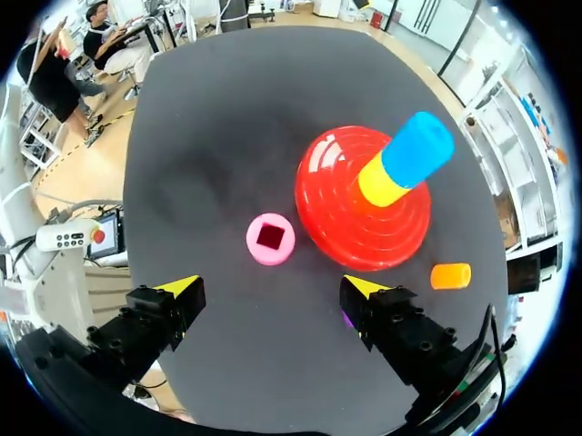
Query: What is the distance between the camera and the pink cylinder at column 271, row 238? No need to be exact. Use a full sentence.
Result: In camera coordinates, the pink cylinder at column 271, row 238 has a depth of 0.14 m.
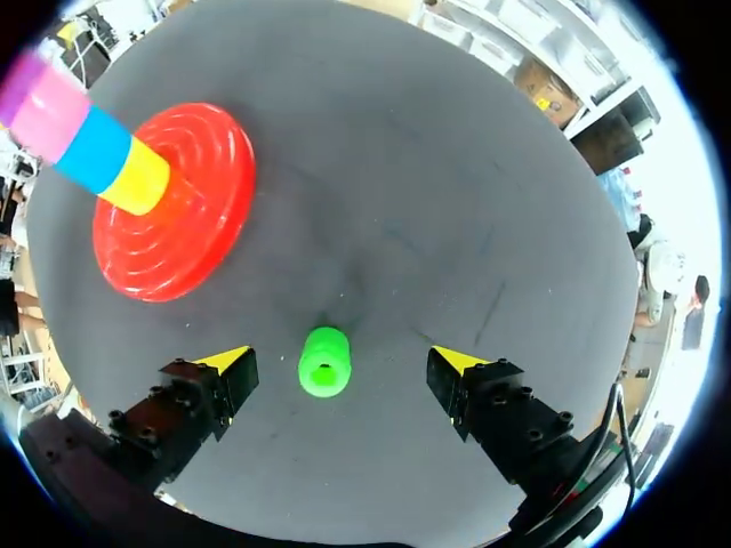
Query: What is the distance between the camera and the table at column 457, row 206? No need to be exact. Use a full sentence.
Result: In camera coordinates, the table at column 457, row 206 has a depth of 0.17 m.
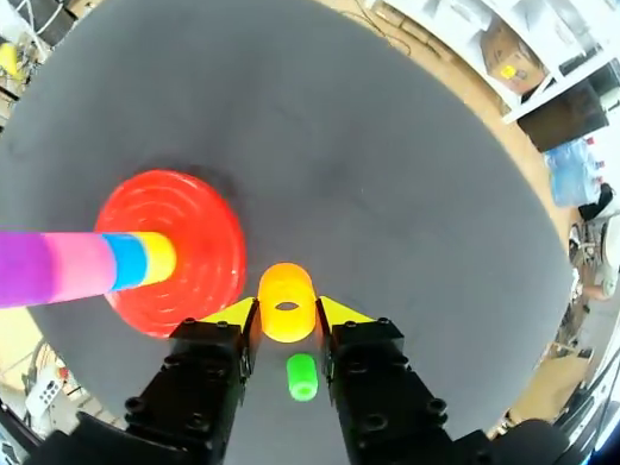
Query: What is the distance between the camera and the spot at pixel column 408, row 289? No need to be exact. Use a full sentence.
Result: In camera coordinates, the spot at pixel column 408, row 289 has a depth of 0.26 m.
